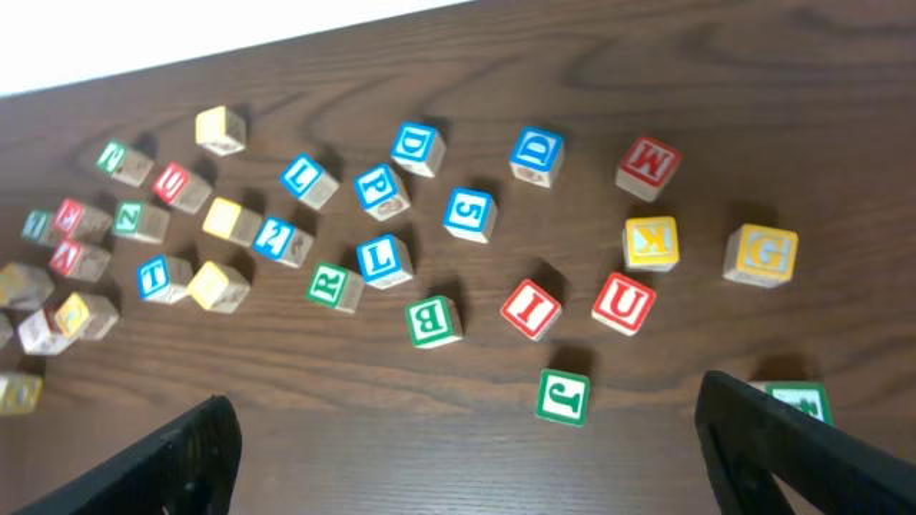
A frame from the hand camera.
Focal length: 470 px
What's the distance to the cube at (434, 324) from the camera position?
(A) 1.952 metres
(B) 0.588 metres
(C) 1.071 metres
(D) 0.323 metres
D
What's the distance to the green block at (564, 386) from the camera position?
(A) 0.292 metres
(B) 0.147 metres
A
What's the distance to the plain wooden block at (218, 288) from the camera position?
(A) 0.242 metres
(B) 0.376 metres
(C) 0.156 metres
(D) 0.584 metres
B
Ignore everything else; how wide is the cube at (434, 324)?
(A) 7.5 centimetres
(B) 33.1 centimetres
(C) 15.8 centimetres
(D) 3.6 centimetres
D
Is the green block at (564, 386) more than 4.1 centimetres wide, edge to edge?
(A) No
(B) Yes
A
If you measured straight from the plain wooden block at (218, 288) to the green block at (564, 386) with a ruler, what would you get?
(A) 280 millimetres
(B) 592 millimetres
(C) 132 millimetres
A
